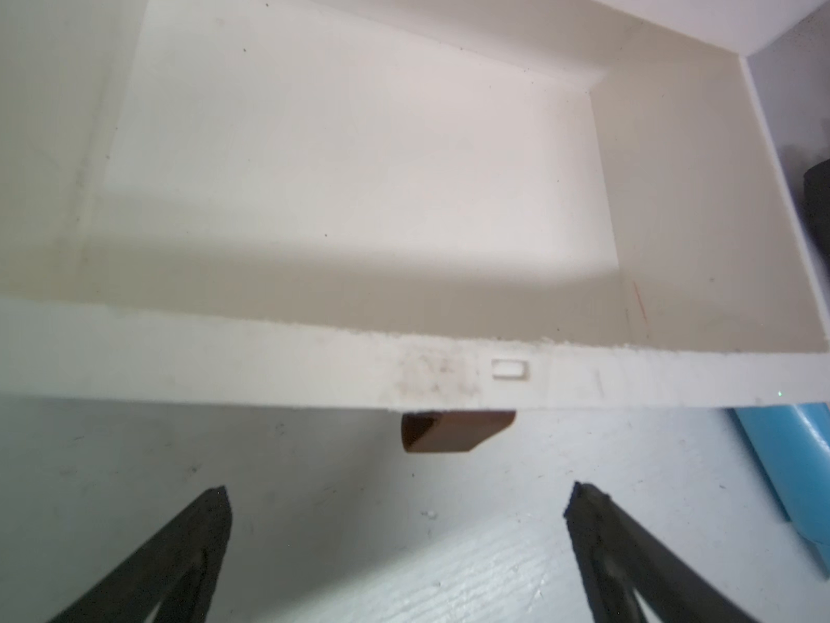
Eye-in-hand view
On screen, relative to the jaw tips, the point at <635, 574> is lower.
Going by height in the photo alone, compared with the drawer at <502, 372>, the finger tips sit lower.
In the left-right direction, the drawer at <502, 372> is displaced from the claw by 21 mm right.
